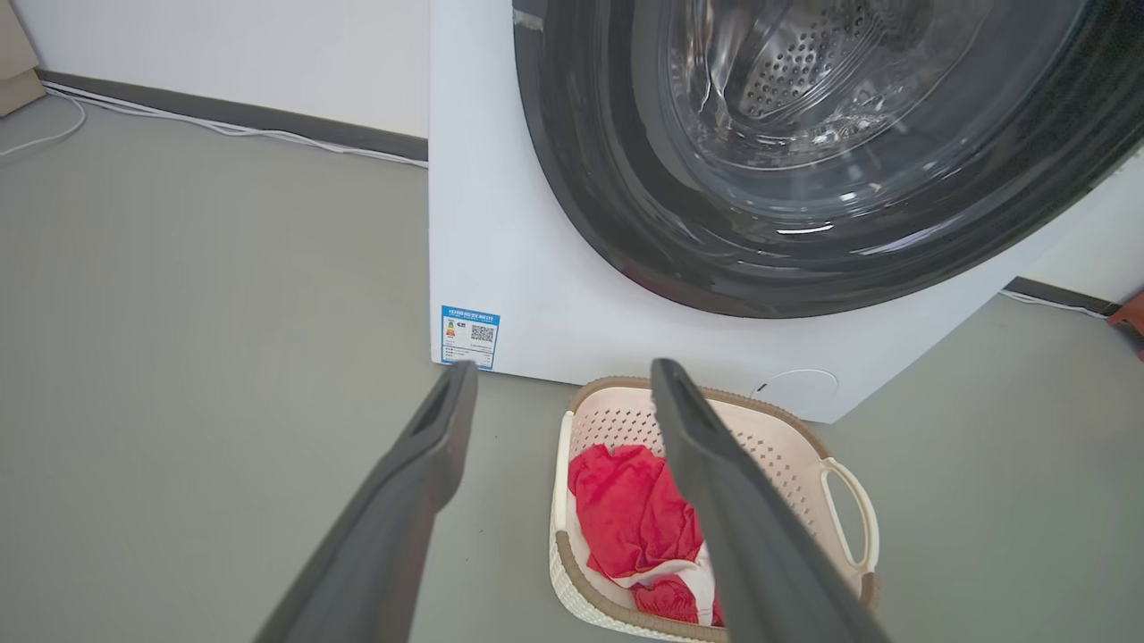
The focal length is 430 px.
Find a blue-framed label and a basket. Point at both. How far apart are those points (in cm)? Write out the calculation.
Blue-framed label: at (470, 329), depth ~ 50.9 cm
Basket: at (609, 418), depth ~ 48.4 cm
Gap in the image plane ~ 18.9 cm
Depth gap = 50.9 - 48.4 = 2.5 cm
Straight-line distance = sqrt(gap in the image plane**2 + depth gap**2) = sqrt(18.9**2 + 2.5**2) = 19.1 cm
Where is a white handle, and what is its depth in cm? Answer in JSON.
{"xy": [868, 563], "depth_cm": 36.4}
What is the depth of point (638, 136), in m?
0.338
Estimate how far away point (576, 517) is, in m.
0.463
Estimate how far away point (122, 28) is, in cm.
77.0
